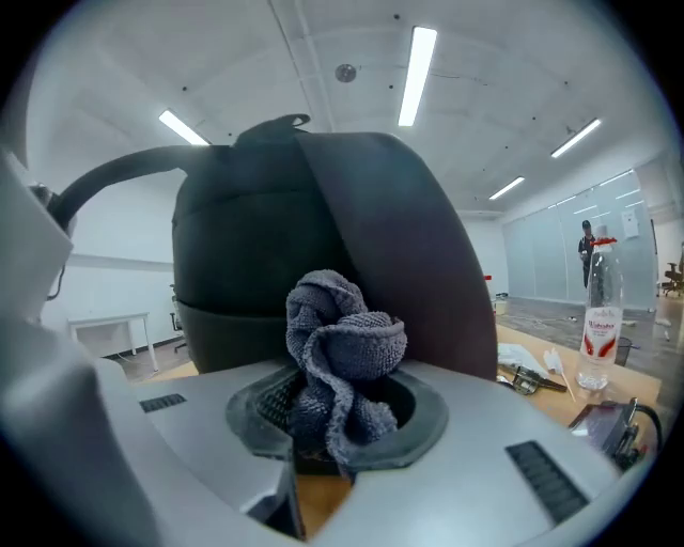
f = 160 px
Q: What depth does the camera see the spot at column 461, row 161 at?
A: 2.98 m
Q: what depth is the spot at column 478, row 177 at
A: 3.35 m
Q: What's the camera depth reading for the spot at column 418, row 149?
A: 2.82 m
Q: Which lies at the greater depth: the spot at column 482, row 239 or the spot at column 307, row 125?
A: the spot at column 482, row 239
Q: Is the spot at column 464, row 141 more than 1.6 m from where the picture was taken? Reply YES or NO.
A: YES
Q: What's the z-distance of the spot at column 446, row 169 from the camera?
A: 3.35 m
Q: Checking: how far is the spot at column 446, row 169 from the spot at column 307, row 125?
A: 3.57 m
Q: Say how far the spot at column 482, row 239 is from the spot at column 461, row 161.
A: 2.35 m
